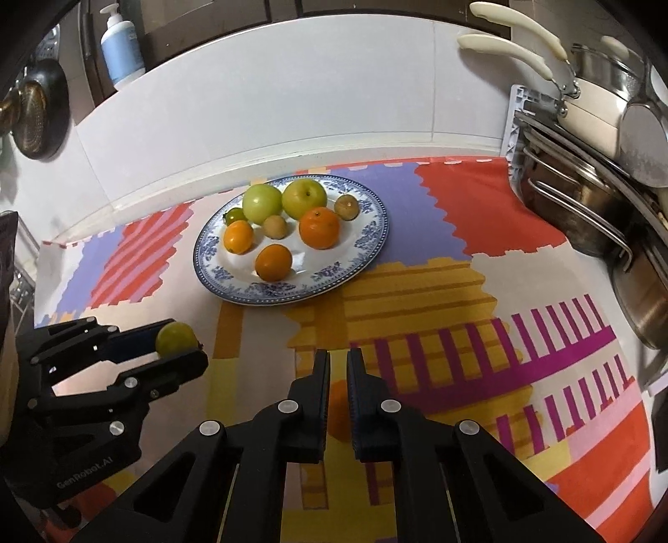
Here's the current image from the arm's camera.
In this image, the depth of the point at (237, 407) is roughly 6.4 in.
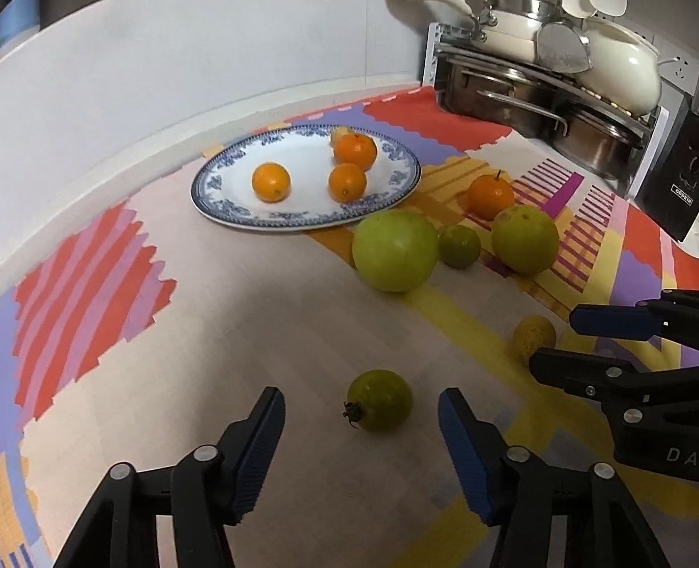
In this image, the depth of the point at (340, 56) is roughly 14.6 in.
